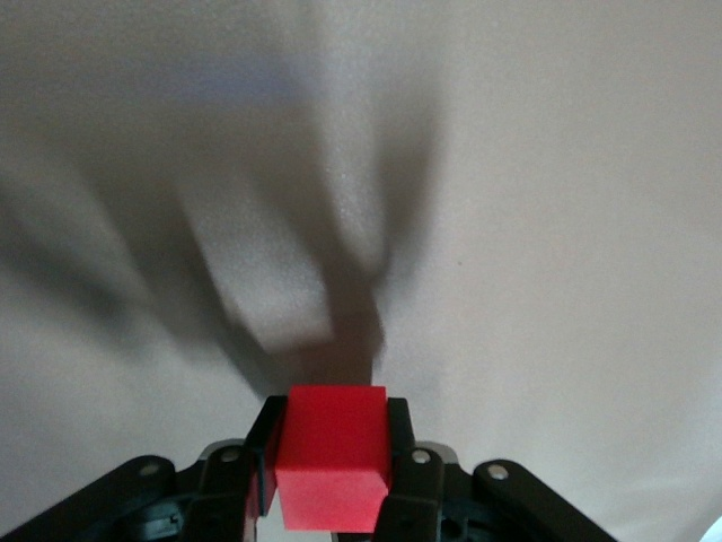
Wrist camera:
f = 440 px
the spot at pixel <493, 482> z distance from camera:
10.5cm
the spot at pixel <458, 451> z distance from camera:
22.5cm
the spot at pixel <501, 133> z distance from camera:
12.3cm
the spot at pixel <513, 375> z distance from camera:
19.5cm
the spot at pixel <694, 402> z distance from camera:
24.8cm
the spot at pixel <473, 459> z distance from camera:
23.3cm
